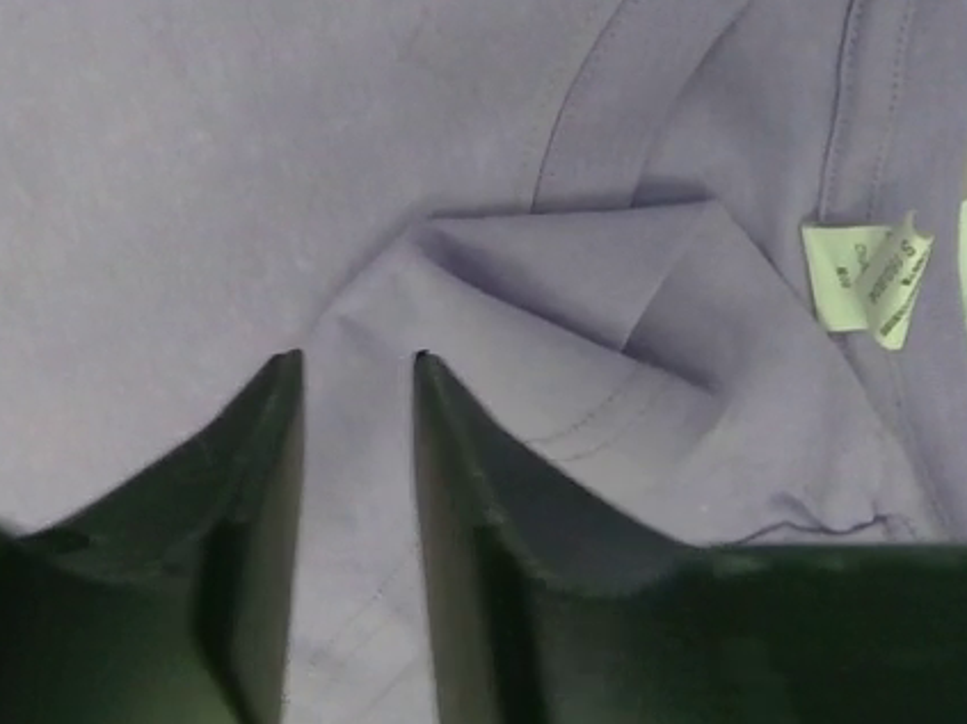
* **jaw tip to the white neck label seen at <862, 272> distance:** 4.4 in
